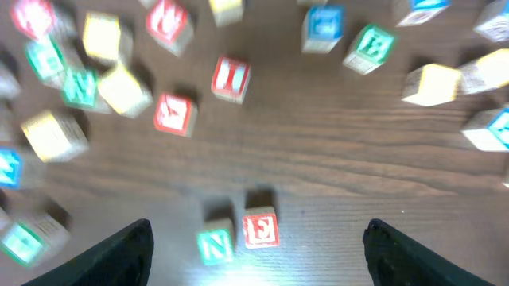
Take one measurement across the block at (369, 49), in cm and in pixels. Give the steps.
Real span ≈ 3.5 cm
Opposite edges: (353, 41), (387, 59)
Span in the image = sqrt((387 - 353)^2 + (59 - 41)^2) = 38 px
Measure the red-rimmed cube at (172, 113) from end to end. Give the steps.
Real span ≈ 3.6 cm
Opposite edges: (155, 110), (195, 119)
Span in the image = sqrt((195 - 155)^2 + (119 - 110)^2) = 41 px
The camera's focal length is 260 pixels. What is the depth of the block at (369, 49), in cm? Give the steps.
Distance = focal length * real span / span in the image = 260 * 3.5 / 38 = 23.9 cm
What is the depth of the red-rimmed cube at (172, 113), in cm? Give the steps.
Distance = focal length * real span / span in the image = 260 * 3.6 / 41 = 22.8 cm
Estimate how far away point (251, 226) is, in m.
0.23
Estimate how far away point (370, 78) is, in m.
0.27
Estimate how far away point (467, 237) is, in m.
0.27
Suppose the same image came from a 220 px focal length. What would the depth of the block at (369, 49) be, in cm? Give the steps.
Distance = focal length * real span / span in the image = 220 * 3.5 / 38 = 20.3 cm
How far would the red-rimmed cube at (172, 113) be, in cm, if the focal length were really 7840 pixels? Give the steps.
Distance = focal length * real span / span in the image = 7840 * 3.6 / 41 = 688.4 cm
